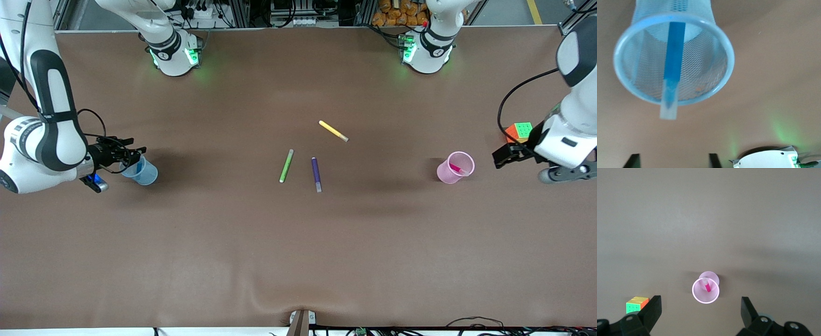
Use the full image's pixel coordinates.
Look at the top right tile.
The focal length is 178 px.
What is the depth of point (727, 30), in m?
0.217
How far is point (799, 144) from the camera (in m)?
0.481
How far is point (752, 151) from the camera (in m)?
0.507
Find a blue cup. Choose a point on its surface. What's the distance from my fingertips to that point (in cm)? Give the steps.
Where the fingertips would meet: at (674, 160), depth ~ 16.4 cm
Blue cup: at (674, 59), depth ~ 16.2 cm
Ahead = object depth - fingertip depth = 16.2 - 16.4 = -0.2 cm
Right of the fingertips ~ 0.0 cm
Down from the fingertips ~ -9.4 cm
Total distance = sqrt(ahead**2 + right**2 + down**2) = sqrt((-0.2)**2 + 0.0**2 + (-9.4)**2) = 9.4 cm
